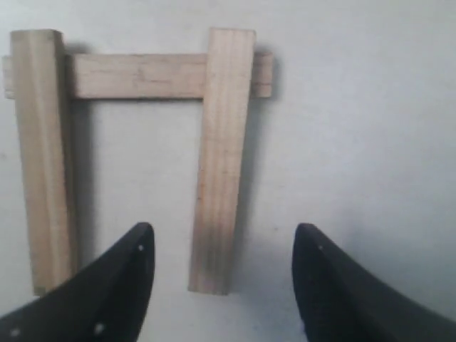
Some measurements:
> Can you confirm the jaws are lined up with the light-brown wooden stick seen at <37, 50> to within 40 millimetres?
nope
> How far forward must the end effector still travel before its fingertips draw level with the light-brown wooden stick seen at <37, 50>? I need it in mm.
29 millimetres
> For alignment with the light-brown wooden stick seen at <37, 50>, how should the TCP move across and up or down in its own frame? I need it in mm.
left: 66 millimetres / up: 63 millimetres
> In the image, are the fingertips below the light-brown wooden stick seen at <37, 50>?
yep
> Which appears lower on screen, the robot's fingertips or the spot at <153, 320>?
the spot at <153, 320>
